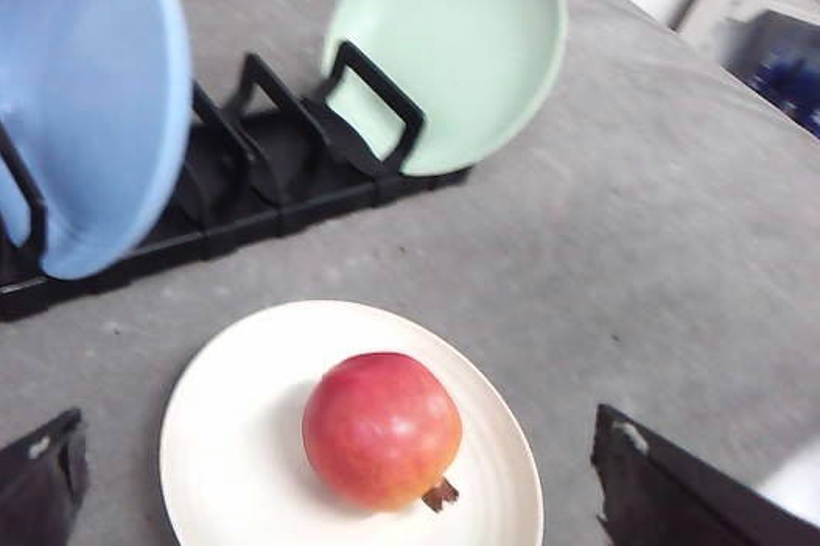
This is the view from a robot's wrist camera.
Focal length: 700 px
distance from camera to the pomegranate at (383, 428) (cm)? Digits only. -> 33.9
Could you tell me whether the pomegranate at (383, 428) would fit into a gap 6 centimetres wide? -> Nope.
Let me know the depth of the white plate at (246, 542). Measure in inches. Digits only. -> 13.8
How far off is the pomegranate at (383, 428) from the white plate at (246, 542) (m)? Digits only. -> 0.089
